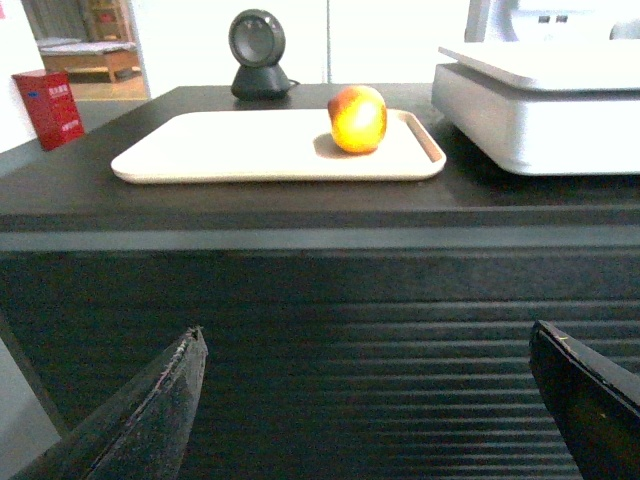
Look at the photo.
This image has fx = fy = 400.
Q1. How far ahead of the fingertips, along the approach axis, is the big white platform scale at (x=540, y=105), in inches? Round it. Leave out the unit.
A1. 9

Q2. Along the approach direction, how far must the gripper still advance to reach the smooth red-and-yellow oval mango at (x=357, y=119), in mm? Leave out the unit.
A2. 324

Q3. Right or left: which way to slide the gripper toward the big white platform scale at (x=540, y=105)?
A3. right

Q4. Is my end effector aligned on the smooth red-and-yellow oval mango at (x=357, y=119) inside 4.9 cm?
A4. yes

